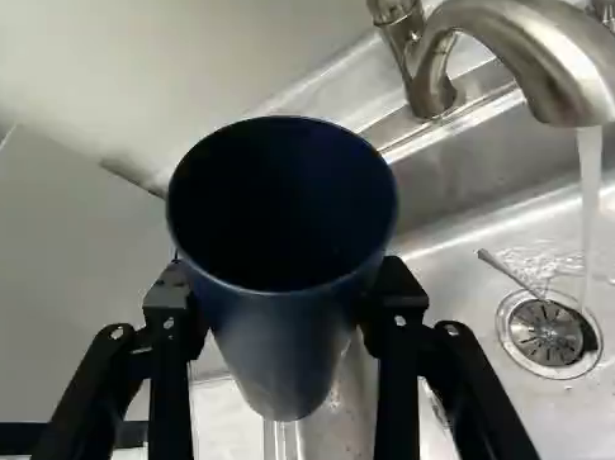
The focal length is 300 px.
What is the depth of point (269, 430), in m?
0.34
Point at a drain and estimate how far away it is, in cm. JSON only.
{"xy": [553, 338], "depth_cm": 38.9}
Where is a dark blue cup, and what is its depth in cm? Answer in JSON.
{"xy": [283, 202], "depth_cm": 16.1}
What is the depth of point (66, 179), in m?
0.44
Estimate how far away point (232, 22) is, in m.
0.41
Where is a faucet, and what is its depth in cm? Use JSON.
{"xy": [578, 76], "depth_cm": 14.7}
